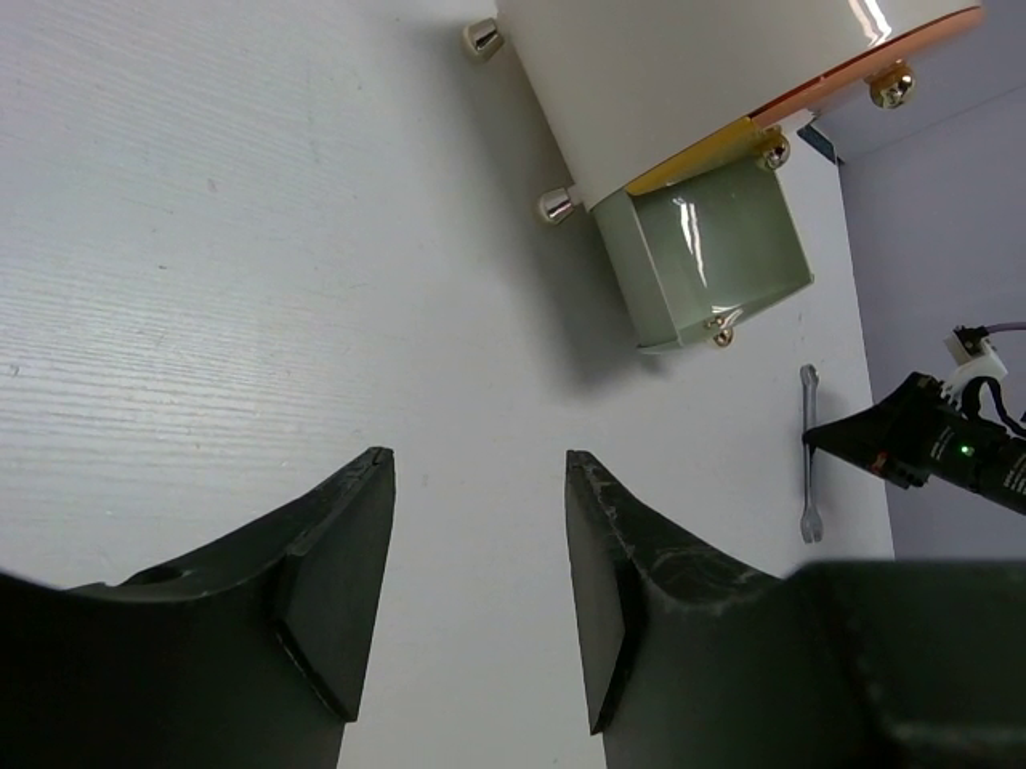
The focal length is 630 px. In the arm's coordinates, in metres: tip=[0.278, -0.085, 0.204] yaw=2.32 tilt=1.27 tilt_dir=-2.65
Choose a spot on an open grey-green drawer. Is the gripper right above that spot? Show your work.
Open grey-green drawer: at (714, 241)
Where the gripper would land: (227, 517)
Gap right in the picture: about 0.281 m
Gap up in the picture: about 0.208 m
Picture right, in the arm's axes = (cos(yaw), sin(yaw)) = (cos(2.32), sin(2.32)) = (-0.681, 0.732)
Picture up, in the arm's axes = (-sin(yaw), cos(yaw)) = (-0.732, -0.681)
Move = gap right * picture right + gap up * picture up = 0.281 * (-0.681, 0.732) + 0.208 * (-0.732, -0.681) = (-0.344, 0.064) m
Goal = tip + move = (0.278, -0.085) + (-0.344, 0.064) = (-0.066, -0.021) m
Distance to move = sqrt((-0.344)^2 + 0.064^2) = 0.350 m
Lined up (within 0.02 m)? 0.350 >= 0.02, so no
